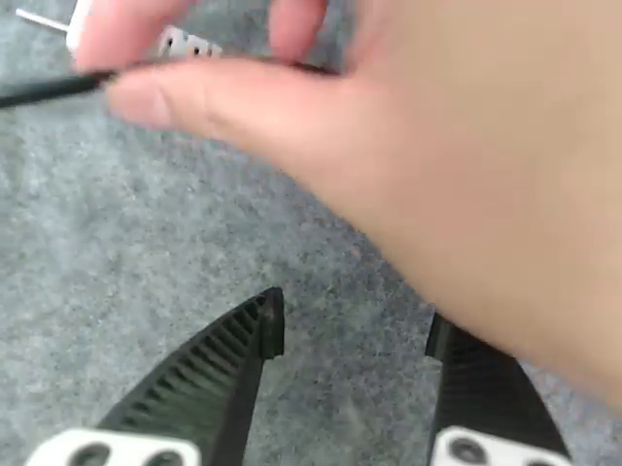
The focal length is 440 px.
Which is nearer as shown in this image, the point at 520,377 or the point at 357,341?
the point at 520,377

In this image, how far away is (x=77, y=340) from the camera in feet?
0.402

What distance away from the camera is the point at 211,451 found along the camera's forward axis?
72 millimetres

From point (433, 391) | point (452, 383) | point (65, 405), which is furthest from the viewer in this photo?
point (433, 391)

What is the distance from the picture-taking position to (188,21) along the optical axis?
13.4 cm

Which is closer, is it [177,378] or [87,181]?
[177,378]

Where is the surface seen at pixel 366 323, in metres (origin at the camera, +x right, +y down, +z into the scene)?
(0.015, 0.029, 0.139)

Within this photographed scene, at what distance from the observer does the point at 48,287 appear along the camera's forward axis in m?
0.122

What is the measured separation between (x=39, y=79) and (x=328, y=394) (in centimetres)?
12.6

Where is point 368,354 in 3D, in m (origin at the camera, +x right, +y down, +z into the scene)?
(0.015, 0.039, 0.139)

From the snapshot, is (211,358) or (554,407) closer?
(211,358)

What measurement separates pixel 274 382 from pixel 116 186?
2.91 inches

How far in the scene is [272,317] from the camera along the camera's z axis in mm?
112

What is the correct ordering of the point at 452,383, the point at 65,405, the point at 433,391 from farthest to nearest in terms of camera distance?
1. the point at 433,391
2. the point at 65,405
3. the point at 452,383

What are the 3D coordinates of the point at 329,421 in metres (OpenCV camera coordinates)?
(0.003, 0.058, 0.135)

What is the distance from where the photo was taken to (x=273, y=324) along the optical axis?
4.41 inches

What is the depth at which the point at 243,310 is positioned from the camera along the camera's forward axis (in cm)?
11.6

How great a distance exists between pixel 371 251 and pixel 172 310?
0.208 ft

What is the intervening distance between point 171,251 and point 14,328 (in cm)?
4.6

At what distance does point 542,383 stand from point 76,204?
0.159m

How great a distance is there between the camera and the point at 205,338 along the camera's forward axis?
0.345 ft

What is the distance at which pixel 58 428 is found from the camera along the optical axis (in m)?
0.120
